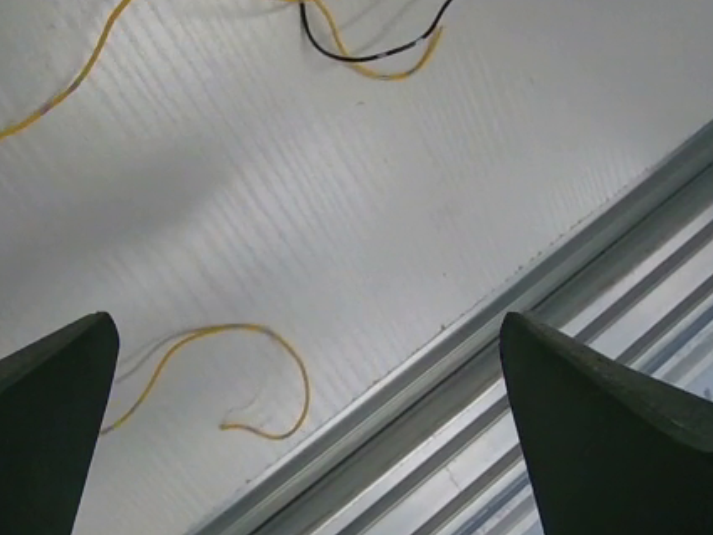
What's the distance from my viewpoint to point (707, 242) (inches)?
The camera sees point (707, 242) at a depth of 13.8 in.
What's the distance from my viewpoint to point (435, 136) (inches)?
The camera sees point (435, 136) at a depth of 10.1 in.
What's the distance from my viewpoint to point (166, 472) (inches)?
The camera sees point (166, 472) at a depth of 9.4 in.
